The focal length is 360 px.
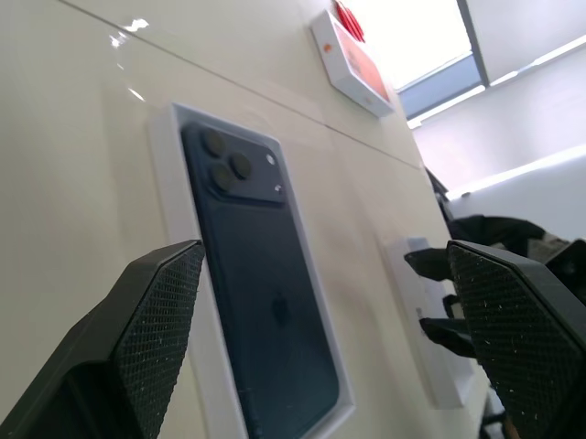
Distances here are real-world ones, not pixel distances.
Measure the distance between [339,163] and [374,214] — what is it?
7.7 cm

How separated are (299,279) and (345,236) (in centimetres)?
12.1

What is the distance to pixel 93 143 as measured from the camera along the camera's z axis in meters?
0.157

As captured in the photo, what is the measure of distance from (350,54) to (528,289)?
1.454 ft

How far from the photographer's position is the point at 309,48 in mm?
423

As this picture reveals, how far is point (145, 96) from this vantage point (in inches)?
7.49

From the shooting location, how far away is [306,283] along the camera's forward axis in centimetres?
22.3

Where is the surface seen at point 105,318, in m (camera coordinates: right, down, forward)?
(-0.033, 0.017, 0.062)

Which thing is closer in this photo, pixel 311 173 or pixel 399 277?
pixel 311 173

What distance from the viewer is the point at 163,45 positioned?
0.216m

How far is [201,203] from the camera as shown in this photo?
0.565ft

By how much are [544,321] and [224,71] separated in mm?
252

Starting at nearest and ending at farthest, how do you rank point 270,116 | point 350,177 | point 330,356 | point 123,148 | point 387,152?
1. point 123,148
2. point 330,356
3. point 270,116
4. point 350,177
5. point 387,152

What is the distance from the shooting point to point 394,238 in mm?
442

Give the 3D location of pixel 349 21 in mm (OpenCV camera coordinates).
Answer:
(90, -321, 572)

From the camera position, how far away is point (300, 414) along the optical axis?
6.97 inches

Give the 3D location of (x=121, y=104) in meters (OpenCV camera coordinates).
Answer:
(-0.084, -0.058, 0.176)

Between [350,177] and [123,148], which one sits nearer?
[123,148]

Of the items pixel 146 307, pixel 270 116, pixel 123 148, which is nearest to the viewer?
pixel 146 307

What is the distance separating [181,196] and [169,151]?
0.97 inches

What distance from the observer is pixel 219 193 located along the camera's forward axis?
7.22 inches

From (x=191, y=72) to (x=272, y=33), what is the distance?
0.157m

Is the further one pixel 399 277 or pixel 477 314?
pixel 399 277
